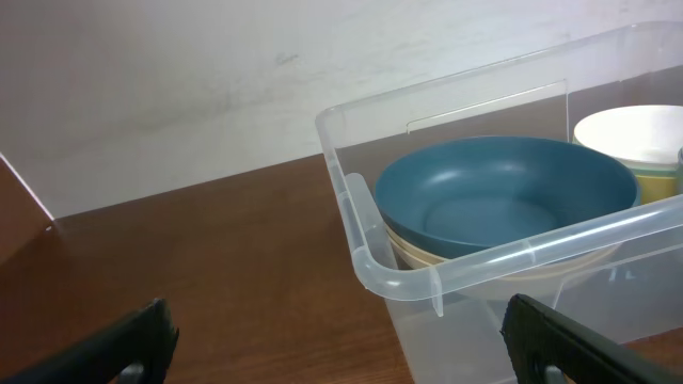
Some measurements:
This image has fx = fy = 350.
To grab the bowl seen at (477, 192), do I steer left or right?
Right.

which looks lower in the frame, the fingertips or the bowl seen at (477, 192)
The fingertips.

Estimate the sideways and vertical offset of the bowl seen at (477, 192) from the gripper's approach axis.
14.3 cm to the right, 8.9 cm down.

